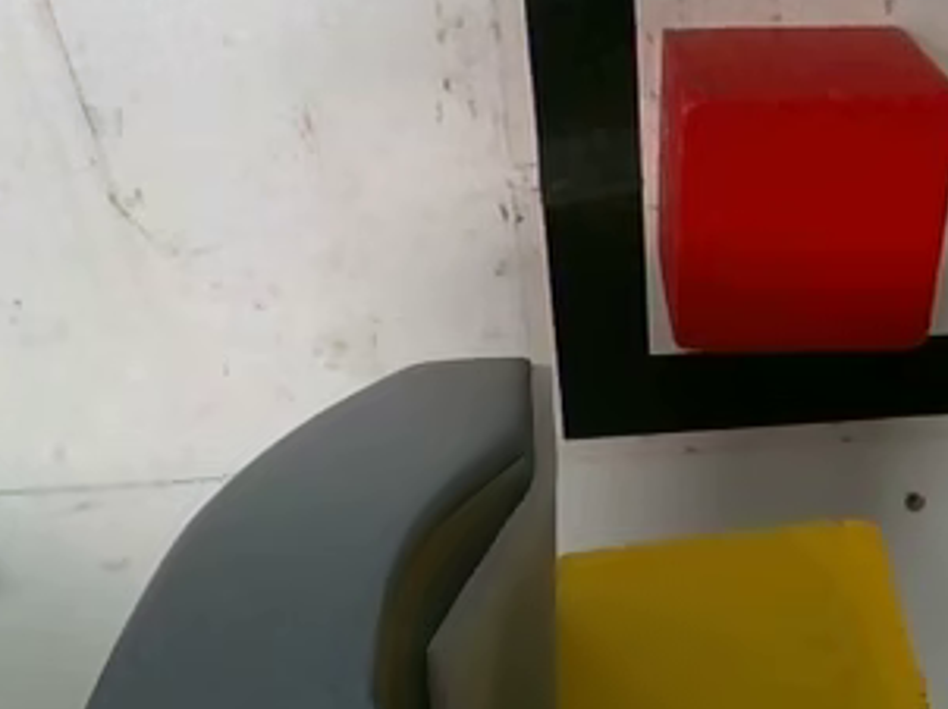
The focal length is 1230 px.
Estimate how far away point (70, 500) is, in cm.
26.4
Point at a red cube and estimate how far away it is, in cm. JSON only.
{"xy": [808, 158], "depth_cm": 17.6}
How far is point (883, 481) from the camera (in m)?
0.254
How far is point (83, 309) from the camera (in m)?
0.237
